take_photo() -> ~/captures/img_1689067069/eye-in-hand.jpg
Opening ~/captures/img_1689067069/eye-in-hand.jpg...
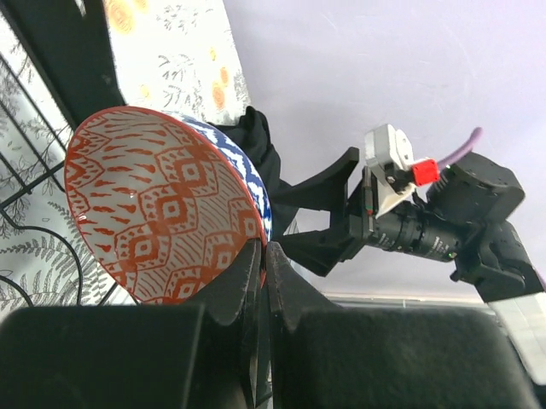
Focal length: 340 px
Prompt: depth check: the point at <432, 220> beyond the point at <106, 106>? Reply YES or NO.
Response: YES

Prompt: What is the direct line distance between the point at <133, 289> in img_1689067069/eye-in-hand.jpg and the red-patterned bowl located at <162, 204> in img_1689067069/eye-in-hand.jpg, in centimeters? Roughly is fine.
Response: 5 cm

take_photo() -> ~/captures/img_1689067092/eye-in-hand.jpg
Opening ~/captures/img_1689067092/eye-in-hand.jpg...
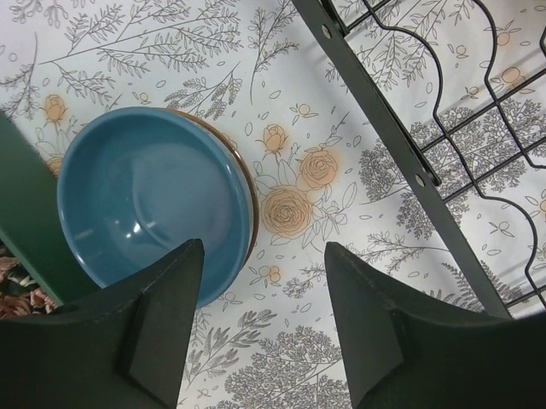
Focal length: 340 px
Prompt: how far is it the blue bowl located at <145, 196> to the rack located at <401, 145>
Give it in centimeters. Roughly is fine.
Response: 15 cm

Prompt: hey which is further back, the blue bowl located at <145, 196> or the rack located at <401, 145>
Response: The blue bowl

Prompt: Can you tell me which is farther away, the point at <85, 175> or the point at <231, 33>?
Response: The point at <231, 33>

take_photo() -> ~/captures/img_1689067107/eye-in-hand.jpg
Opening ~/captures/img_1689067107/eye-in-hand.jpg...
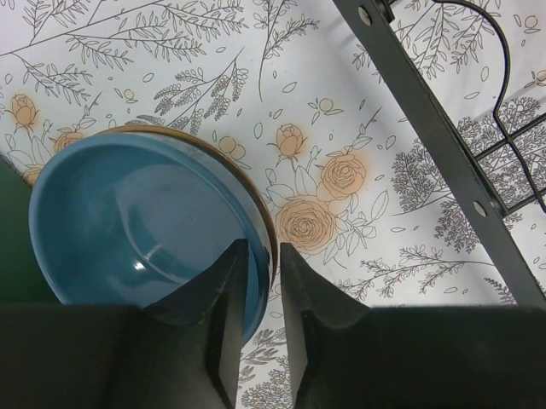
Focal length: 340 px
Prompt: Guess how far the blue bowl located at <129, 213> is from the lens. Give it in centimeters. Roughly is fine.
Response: 16 cm

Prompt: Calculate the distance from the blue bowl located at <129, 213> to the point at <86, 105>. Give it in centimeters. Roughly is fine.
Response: 9 cm

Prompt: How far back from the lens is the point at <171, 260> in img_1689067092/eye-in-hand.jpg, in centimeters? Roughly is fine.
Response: 12 cm

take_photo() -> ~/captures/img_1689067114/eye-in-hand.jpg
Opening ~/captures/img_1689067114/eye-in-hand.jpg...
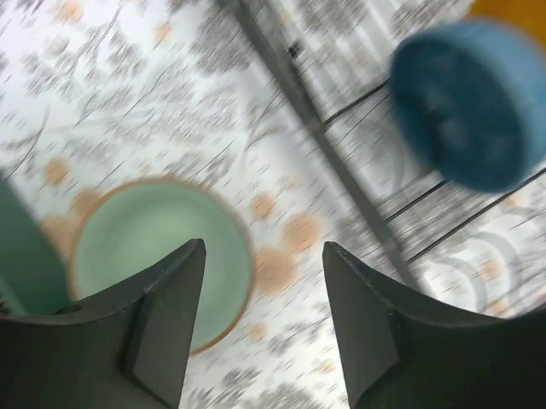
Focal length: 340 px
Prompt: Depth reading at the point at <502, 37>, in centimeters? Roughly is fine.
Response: 17 cm

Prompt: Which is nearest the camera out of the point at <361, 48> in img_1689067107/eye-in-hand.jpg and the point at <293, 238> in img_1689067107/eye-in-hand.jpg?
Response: The point at <361, 48> in img_1689067107/eye-in-hand.jpg

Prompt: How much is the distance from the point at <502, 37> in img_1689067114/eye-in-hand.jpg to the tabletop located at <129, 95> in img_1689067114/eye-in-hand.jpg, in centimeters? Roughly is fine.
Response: 26 cm

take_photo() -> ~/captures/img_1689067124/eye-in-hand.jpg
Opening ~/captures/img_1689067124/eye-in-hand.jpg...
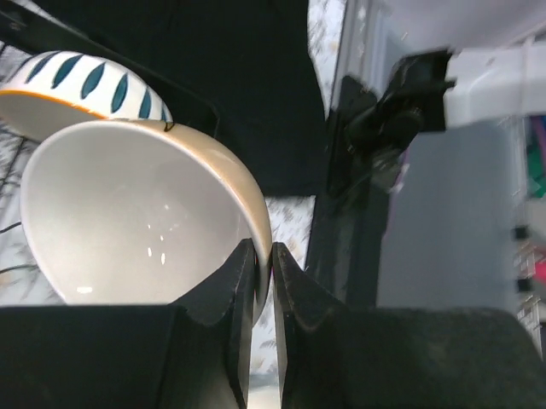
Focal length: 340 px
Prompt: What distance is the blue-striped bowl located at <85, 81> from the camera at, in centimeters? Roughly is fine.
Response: 19 cm

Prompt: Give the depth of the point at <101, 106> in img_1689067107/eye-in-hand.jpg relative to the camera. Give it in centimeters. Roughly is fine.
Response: 21 cm

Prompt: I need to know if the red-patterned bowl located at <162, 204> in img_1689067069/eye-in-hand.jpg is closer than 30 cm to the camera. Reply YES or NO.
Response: YES

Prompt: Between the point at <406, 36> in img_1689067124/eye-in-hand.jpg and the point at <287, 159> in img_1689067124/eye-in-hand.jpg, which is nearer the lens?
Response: The point at <287, 159> in img_1689067124/eye-in-hand.jpg

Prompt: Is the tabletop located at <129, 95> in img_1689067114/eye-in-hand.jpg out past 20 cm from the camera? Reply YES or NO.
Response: YES

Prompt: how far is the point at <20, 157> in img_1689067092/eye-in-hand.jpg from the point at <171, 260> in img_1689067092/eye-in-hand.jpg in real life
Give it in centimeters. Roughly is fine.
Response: 20 cm

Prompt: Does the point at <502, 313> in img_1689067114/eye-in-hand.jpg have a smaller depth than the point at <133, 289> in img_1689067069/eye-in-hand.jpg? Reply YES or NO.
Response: NO

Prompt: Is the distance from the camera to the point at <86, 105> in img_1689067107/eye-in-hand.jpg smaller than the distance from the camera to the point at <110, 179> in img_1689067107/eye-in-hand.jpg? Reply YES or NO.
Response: NO

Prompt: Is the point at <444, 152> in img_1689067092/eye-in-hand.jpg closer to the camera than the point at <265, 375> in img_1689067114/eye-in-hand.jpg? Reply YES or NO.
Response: YES

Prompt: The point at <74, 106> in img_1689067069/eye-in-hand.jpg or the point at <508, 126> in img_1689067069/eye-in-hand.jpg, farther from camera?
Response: The point at <508, 126> in img_1689067069/eye-in-hand.jpg

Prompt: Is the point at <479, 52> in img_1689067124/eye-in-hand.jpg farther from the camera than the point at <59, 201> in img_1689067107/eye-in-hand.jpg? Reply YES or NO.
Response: YES

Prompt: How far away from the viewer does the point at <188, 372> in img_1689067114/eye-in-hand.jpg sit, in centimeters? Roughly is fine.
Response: 28 cm

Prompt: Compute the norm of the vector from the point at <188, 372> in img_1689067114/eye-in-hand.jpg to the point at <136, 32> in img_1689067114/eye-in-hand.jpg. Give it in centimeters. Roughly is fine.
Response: 29 cm

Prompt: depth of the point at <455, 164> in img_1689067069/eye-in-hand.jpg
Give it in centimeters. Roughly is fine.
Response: 31 cm

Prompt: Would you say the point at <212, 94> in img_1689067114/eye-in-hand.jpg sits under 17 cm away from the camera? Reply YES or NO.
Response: NO

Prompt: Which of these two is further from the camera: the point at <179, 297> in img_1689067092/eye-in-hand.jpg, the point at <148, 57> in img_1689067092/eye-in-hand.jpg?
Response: The point at <148, 57> in img_1689067092/eye-in-hand.jpg

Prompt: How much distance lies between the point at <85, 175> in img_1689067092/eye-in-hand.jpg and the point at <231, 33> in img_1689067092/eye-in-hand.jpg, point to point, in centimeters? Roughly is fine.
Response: 14 cm

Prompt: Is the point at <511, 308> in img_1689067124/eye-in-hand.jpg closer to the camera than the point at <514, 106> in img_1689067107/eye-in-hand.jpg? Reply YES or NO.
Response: NO

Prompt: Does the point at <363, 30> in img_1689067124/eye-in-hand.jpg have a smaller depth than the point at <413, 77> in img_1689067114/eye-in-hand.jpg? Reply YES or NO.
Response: NO

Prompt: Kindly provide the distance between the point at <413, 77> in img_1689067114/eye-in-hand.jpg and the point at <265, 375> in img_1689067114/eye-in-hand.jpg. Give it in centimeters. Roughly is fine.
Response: 26 cm

